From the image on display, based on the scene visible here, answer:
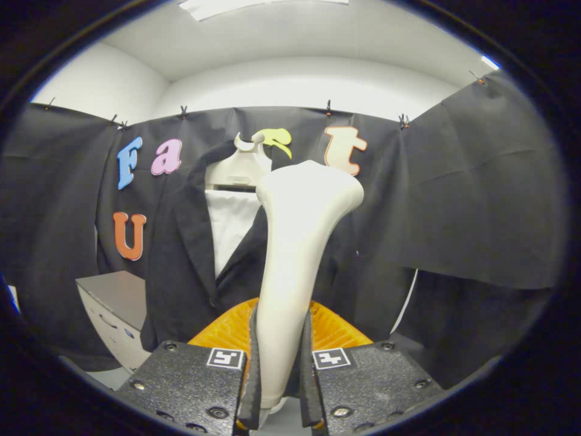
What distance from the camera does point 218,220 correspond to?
1.059 feet

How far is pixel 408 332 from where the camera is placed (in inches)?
20.52

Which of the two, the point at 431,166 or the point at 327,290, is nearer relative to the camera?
the point at 327,290

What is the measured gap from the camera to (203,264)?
0.291 m

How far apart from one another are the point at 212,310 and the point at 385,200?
2.374 feet

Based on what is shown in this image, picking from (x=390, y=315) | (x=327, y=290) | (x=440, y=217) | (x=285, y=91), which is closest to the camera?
(x=327, y=290)

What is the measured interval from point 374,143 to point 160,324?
1.020 metres

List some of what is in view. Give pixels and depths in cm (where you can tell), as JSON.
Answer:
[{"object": "dark jacket", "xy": [187, 260], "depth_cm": 30.1}, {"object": "grey cabinet", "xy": [111, 303]}, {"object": "white shirt", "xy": [229, 224], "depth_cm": 32.0}, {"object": "pale hanger", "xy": [241, 166]}]

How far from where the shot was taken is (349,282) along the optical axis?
0.946 ft

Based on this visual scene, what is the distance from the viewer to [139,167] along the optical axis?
0.803 metres

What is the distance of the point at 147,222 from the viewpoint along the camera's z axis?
2.618 ft

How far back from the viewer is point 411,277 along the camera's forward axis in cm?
61.3

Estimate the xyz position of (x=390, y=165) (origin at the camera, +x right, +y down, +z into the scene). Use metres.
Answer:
(0.422, -0.255, 0.714)

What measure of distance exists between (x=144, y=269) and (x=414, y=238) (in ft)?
4.156

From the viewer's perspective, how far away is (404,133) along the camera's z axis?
0.697 m

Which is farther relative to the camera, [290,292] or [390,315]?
[390,315]

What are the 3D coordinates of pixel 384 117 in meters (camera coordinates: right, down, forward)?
(0.471, -0.576, 0.761)

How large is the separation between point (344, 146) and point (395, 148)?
23.7cm
